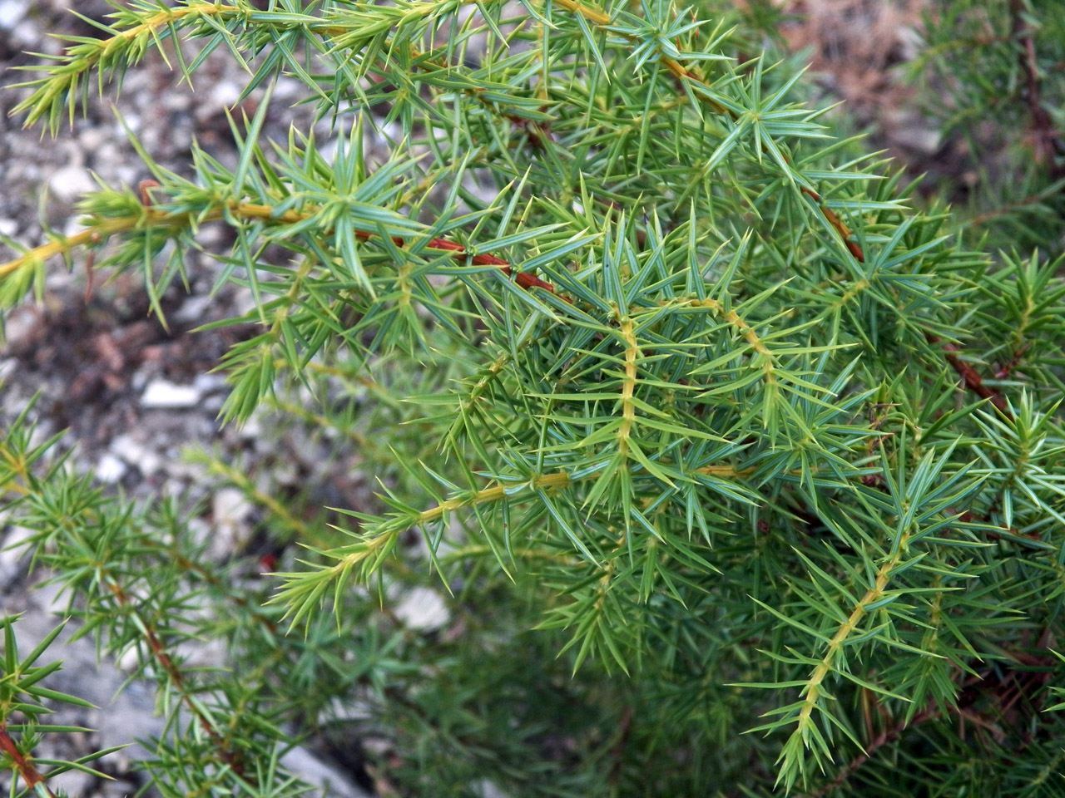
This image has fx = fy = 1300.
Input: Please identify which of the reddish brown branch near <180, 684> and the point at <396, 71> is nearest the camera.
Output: The point at <396, 71>.
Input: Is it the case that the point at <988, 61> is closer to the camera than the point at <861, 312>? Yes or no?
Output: No.
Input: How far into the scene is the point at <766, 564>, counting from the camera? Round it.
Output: 11 inches.
